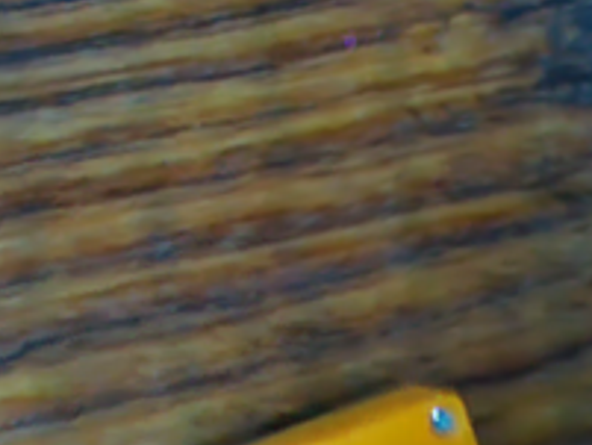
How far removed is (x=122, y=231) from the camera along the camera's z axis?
395mm

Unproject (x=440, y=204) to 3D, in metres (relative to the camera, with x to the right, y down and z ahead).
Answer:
(0.044, -0.005, 0.416)

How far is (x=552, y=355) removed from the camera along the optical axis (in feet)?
1.385

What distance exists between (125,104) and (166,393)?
0.087 metres

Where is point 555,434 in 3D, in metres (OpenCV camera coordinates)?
(0.081, 0.066, 0.421)

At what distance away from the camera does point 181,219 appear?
39.9 cm

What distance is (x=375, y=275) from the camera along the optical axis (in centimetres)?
41.1

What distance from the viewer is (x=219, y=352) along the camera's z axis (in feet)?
1.311

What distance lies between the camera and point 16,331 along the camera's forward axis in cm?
38.7

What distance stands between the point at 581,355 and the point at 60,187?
0.171m

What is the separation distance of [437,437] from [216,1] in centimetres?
14.8

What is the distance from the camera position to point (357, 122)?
0.412 metres

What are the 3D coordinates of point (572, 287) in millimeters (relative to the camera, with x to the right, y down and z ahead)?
(87, 21, 425)

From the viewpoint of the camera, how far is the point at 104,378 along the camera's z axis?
1.286 ft

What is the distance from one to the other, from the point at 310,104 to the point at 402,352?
81mm

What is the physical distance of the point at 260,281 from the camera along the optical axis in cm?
40.3

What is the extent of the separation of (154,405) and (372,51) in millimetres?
127

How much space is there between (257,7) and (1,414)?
0.144 m
